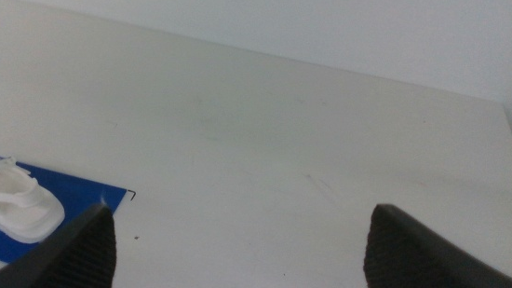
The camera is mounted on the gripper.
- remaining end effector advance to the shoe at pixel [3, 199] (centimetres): 20.6
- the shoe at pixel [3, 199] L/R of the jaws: left
